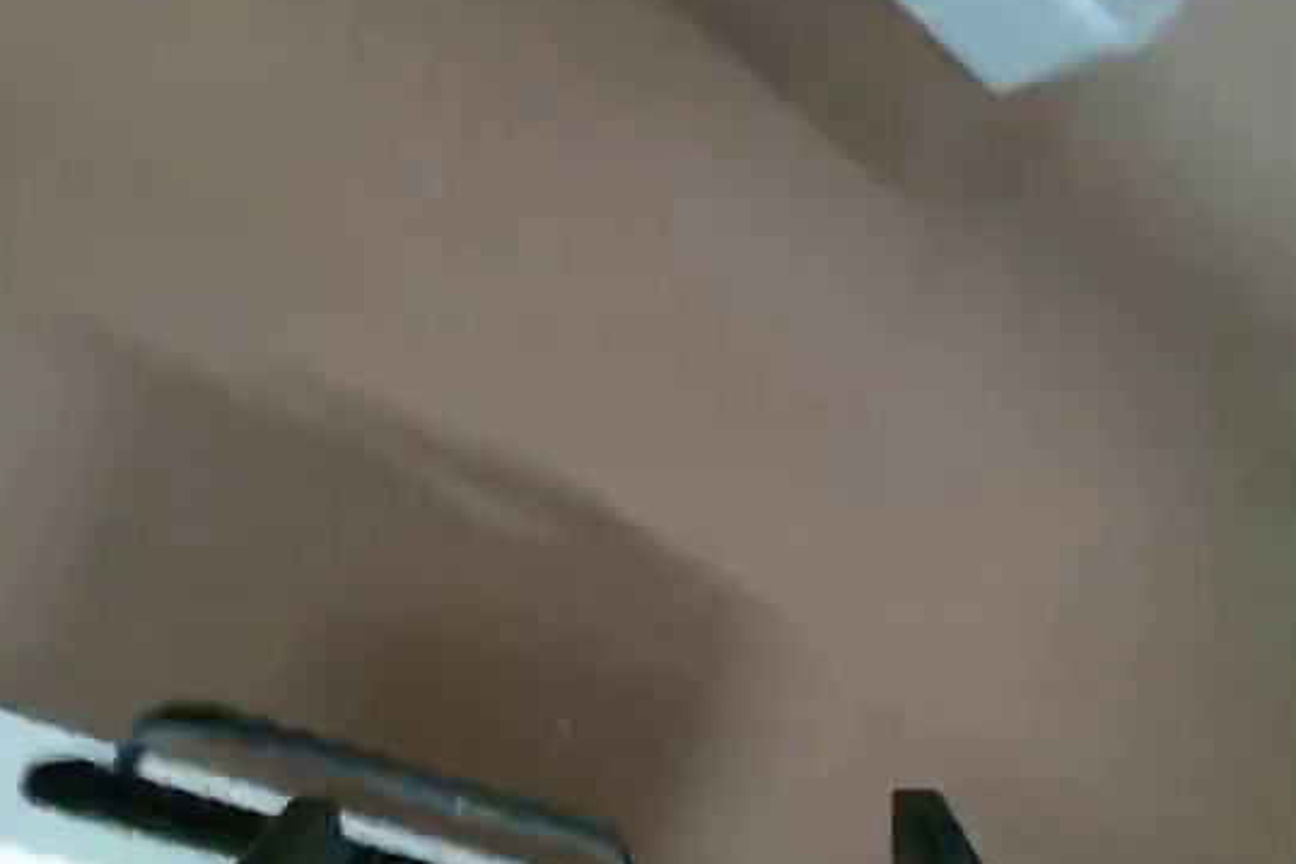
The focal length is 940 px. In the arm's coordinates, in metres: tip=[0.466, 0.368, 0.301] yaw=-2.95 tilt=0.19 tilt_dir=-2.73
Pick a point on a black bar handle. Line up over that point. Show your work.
Black bar handle: at (457, 800)
Where the gripper would land: (548, 540)
Offset right in the image ~ -0.038 m
Offset up in the image ~ -0.072 m
Image right, in the arm's axes = (cos(yaw), sin(yaw)) = (cos(-2.95), sin(-2.95)) = (-0.982, -0.190)
Image up, in the arm's axes = (-sin(yaw), cos(yaw)) = (0.190, -0.982)
Move = offset right * image right + offset up * image up = -0.038 * (-0.982, -0.190) + (-0.072) * (0.190, -0.982) = (0.024, 0.078) m
Goal = tip + move = (0.466, 0.368) + (0.024, 0.078) = (0.490, 0.446) m
Distance to move = sqrt(0.024**2 + 0.078**2) = 0.082 m
Already lined up (within 0.02 m)? 0.082 >= 0.02, so no
